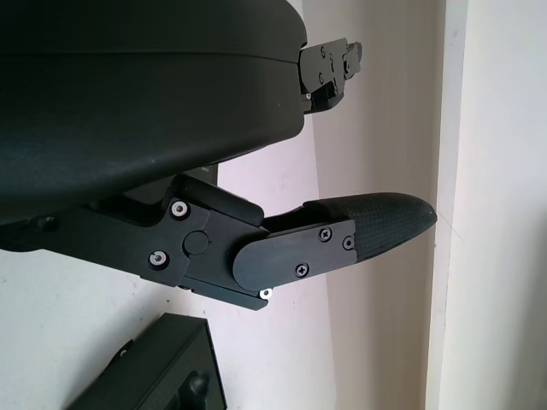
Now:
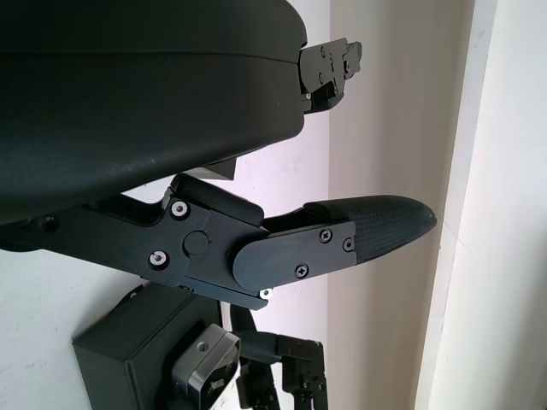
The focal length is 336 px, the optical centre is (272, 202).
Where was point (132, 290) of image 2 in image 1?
[122, 348]
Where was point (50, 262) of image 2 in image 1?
[31, 342]
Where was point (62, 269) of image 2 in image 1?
[45, 345]
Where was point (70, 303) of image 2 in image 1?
[57, 376]
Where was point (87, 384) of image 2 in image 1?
out of view
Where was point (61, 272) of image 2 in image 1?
[44, 349]
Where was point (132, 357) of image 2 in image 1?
out of view
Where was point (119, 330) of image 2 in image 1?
[110, 396]
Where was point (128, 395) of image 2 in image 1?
out of view
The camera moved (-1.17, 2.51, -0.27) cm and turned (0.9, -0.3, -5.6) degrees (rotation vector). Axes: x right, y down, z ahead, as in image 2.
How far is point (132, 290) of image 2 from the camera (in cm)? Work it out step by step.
In image 1: (122, 348)
Lens distortion: small
Corrected for the turn = (122, 348) rotated by (-0.9, 0.3, 5.6) degrees = (109, 339)
Shift in y = 339 - 290 = 49 px
Pixels from centre = 339 - 202 = 137 px
Depth = (focal length * move down - pixels from centre * move ahead) / shift = (336 * 2.51 - 137 * (-0.27)) / 49 = (843.36 - (-36.99)) / 49 = 880.35 / 49 = 18.0 cm
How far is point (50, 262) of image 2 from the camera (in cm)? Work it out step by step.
In image 1: (31, 342)
Lens distortion: small
Corrected for the turn = (31, 342) rotated by (-0.9, 0.3, 5.6) degrees = (19, 323)
Shift in y = 323 - 262 = 61 px
Pixels from centre = 323 - 202 = 121 px
Depth = (focal length * move down - pixels from centre * move ahead) / shift = (336 * 2.51 - 121 * (-0.27)) / 61 = (843.36 - (-32.67)) / 61 = 876.03 / 61 = 14.4 cm
